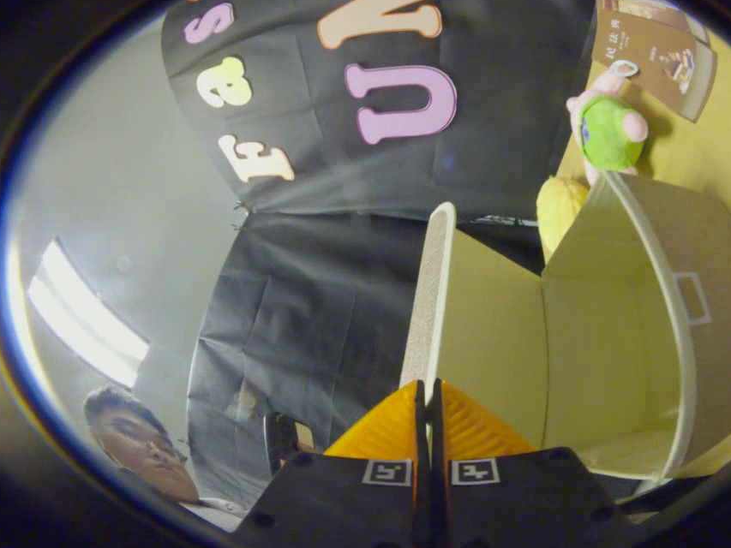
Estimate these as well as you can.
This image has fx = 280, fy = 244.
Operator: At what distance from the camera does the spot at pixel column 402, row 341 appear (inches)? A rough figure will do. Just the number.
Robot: 38
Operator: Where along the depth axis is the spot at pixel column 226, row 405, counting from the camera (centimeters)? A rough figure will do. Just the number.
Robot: 112
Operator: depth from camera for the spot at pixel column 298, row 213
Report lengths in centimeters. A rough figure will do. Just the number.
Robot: 145
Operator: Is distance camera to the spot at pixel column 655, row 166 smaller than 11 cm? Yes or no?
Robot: No
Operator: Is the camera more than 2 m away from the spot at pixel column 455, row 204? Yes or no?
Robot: No
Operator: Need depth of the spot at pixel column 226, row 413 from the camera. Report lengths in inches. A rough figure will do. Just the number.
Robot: 43
